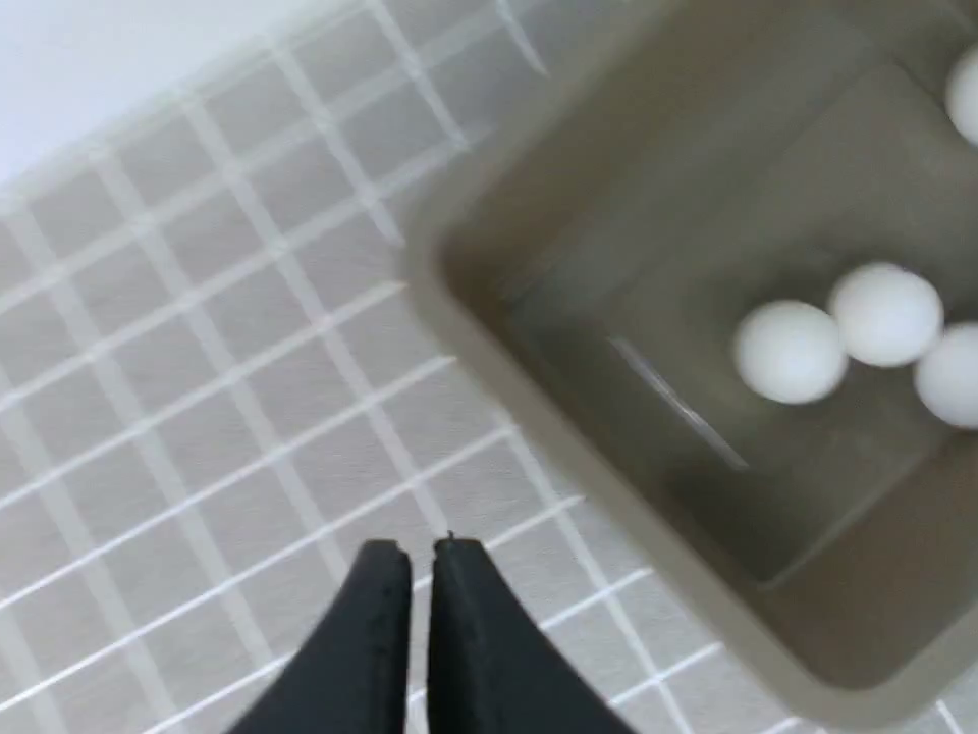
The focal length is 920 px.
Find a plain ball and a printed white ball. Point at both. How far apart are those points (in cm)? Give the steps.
Plain ball: at (790, 358), depth ≈ 35.9 cm
Printed white ball: at (884, 304), depth ≈ 35.7 cm
Offset across the image ≈ 4.1 cm
Depth offset = 35.9 - 35.7 = 0.2 cm
Total distance = √(offset across the image² + depth offset²) = √(4.1² + 0.2²) = 4.1 cm
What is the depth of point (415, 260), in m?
0.32
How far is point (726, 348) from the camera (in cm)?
38.9
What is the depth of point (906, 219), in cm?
38.9
